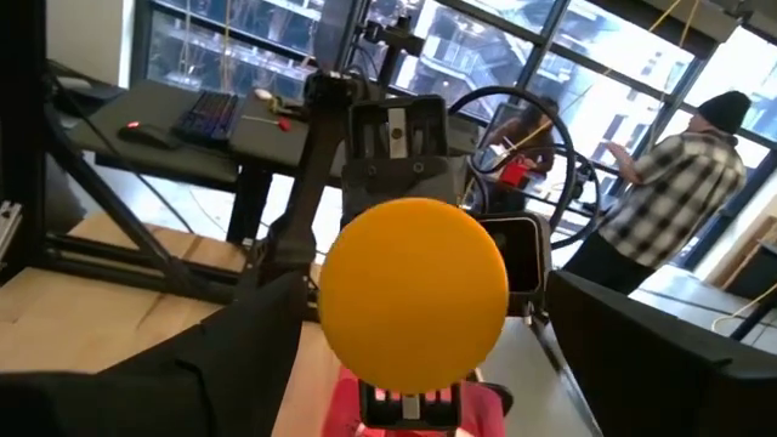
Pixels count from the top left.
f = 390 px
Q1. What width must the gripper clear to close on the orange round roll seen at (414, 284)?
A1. 4.2 centimeters

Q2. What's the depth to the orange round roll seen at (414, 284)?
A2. It's 8.9 centimeters away.

